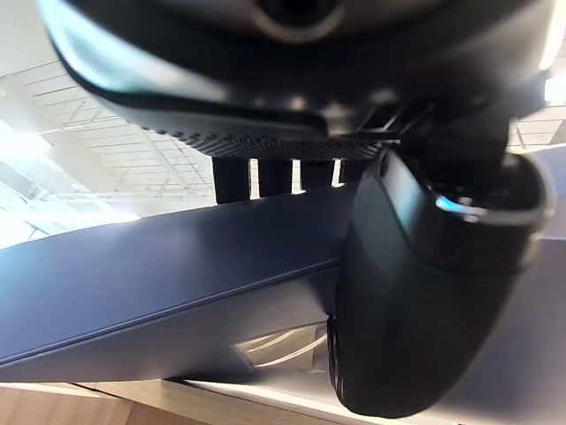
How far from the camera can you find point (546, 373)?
0.113 m

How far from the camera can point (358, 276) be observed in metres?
0.060

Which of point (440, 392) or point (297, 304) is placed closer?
point (440, 392)

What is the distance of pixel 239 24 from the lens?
0.132 feet

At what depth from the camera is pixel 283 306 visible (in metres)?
0.085

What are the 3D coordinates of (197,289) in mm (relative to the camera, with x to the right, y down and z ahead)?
(-28, 18, 77)

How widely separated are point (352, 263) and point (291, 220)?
0.031 meters

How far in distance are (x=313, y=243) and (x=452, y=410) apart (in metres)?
0.120

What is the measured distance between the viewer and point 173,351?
9.3 cm

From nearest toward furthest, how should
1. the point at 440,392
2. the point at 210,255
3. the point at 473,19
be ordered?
the point at 473,19
the point at 440,392
the point at 210,255

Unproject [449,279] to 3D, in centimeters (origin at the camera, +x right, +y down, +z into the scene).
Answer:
(2.7, 0.9, 4.6)

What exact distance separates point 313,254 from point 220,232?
3.3 centimetres

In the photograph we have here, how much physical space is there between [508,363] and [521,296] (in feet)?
0.143

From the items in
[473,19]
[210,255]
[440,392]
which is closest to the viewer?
[473,19]

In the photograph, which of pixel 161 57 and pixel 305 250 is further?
pixel 305 250

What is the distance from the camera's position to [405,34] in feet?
0.132

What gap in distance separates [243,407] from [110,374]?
0.087 meters

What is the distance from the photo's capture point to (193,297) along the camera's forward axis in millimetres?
75

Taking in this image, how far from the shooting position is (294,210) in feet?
0.299

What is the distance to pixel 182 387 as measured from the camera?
0.151 metres

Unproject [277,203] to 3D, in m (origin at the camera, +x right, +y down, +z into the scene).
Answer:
(-0.006, -0.008, 0.095)

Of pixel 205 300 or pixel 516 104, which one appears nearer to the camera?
pixel 516 104

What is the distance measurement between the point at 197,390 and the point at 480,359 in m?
0.142
